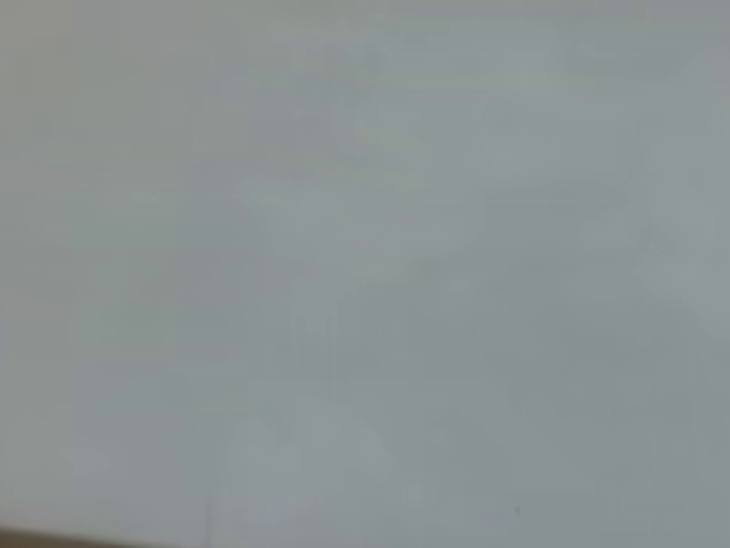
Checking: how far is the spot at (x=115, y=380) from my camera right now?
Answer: 389 mm.
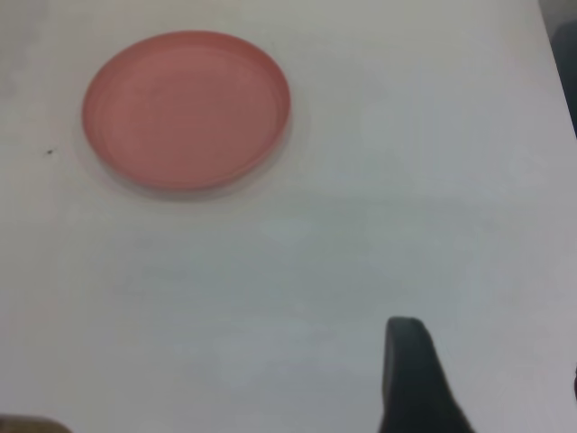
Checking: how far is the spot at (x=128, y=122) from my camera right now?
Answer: 552 mm.
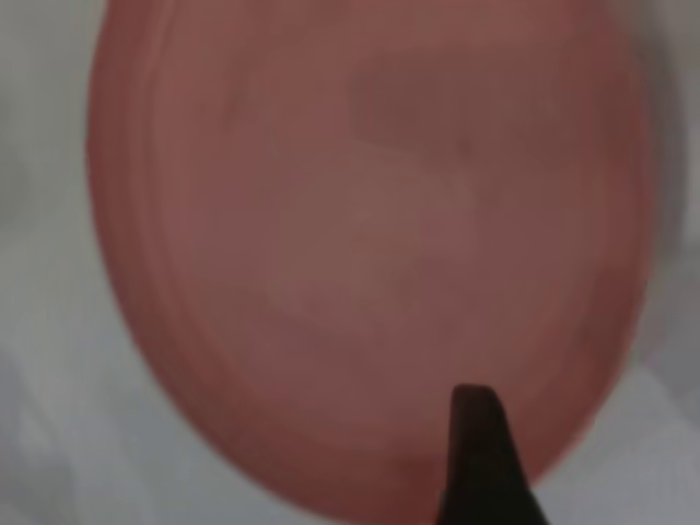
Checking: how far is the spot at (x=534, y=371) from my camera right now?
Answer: 188 mm.
